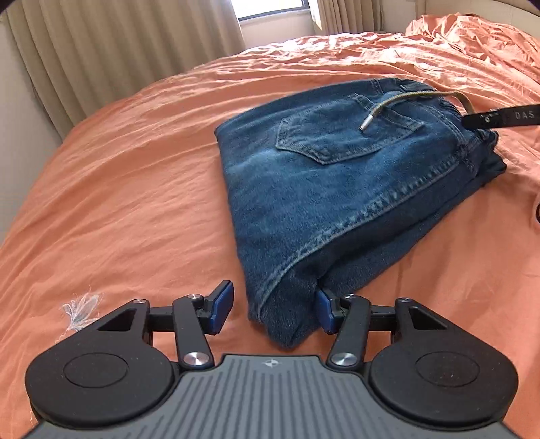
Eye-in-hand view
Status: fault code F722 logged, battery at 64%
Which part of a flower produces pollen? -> Pollen is produced by the anther, which is part of the stamen.
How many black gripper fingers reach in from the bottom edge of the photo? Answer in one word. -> Two
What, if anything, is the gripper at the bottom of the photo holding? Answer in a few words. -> Nothing, its jaws are open
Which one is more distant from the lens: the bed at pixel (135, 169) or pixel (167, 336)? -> bed at pixel (135, 169)
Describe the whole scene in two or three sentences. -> A folded piece of blue denim clothing lies on a wide surface covered with peach-coloured fabric. Black gripper fingers reach in from the bottom edge, and another black mechanical part shows at the right edge. Some wooden and pale shapes are visible in the background.
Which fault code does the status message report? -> The status message reports fault code F722.
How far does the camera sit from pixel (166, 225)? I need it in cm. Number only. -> 26.2
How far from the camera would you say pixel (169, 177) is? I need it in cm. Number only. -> 32.4
